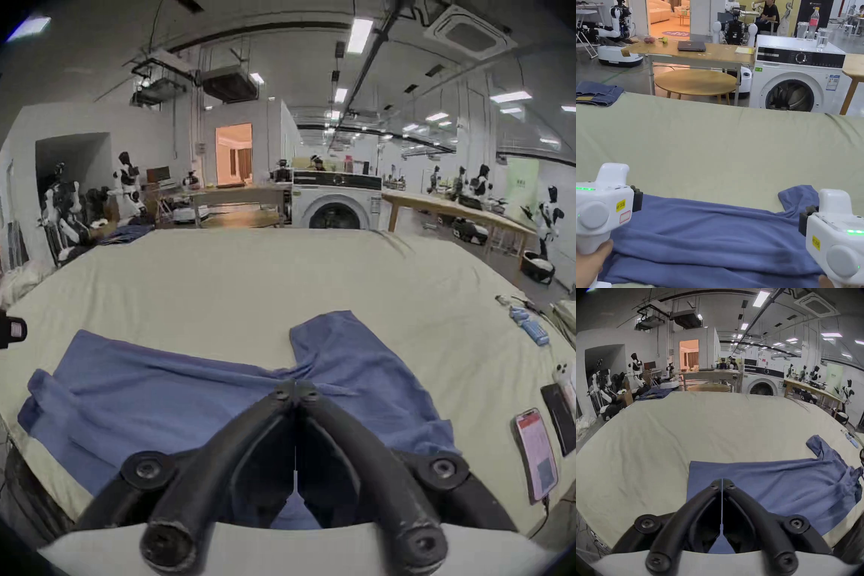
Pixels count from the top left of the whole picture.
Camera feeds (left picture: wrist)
### Find which of the creased cloth at pixel (168, 392) and point (345, 267) lies farther from the camera.
A) the creased cloth at pixel (168, 392)
B) point (345, 267)
B

### Find which of point (458, 264) and point (303, 126) lies farther from the camera.
A) point (303, 126)
B) point (458, 264)
A

### Find which of point (180, 359) and point (235, 320) lies farther from the camera.
A) point (235, 320)
B) point (180, 359)
A

### Find which of point (428, 146) and point (209, 219) lies farther from the camera.
A) point (209, 219)
B) point (428, 146)
B

### The creased cloth at pixel (168, 392) to point (345, 267), how far?
A) 0.339 metres
B) 0.522 metres
C) 0.220 metres
B

